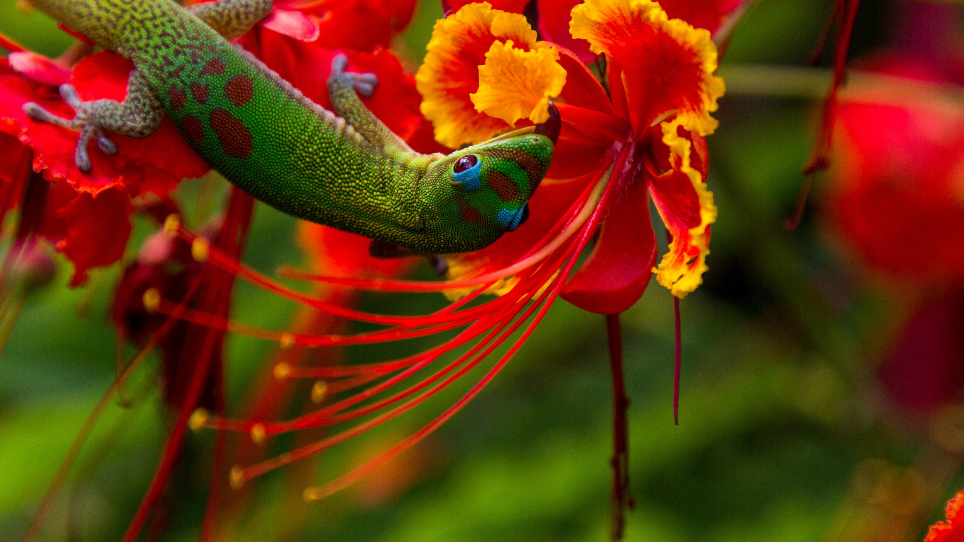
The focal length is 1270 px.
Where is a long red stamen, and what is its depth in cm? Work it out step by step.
Position in the image: (506, 333)
Edge pixels: (234, 483), (627, 153)
Size in pixels = sqrt((627 - 234)^2 + (483 - 153)^2) = 513 px
True size: about 6.2 cm
Distance = focal length * true size / size in pixels = 1270 * 6.2 / 513 = 15.3 cm
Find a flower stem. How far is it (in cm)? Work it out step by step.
Position in the image: (619, 432)
Edge pixels: (615, 314), (621, 538)
Size in pixels = sqrt((621 - 615)^2 + (538 - 314)^2) = 224 px
True size: about 2.7 cm
Distance = focal length * true size / size in pixels = 1270 * 2.7 / 224 = 15.3 cm
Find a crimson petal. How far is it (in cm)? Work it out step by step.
Position in the image: (617, 258)
Edge pixels: (594, 312), (645, 183)
Size in pixels = sqrt((645 - 594)^2 + (312 - 183)^2) = 139 px
True size: about 1.6 cm
Distance = focal length * true size / size in pixels = 1270 * 1.6 / 139 = 14.6 cm
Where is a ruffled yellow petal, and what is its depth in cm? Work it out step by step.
Position in the image: (693, 237)
Edge pixels: (678, 118), (685, 295)
Size in pixels = sqrt((685 - 678)^2 + (295 - 118)^2) = 177 px
True size: about 2.0 cm
Distance = focal length * true size / size in pixels = 1270 * 2.0 / 177 = 14.4 cm
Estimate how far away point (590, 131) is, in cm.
15.4
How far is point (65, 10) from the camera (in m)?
0.16
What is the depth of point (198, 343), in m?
0.17
